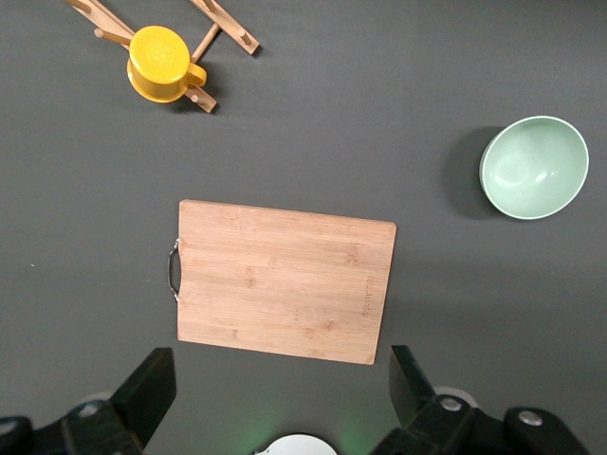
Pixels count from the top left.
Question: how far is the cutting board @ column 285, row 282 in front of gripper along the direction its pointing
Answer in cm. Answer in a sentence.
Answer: The cutting board @ column 285, row 282 lies ahead of the gripper tips, along the gripper axis, by 41.2 cm.

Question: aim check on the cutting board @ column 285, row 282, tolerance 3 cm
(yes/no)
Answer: no

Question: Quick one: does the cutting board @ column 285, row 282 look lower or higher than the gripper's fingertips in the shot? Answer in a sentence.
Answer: The cutting board @ column 285, row 282 is higher in the shot.

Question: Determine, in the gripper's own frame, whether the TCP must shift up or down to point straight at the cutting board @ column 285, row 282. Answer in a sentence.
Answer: In the gripper's own frame, the vertical direction toward the cutting board @ column 285, row 282 is down.

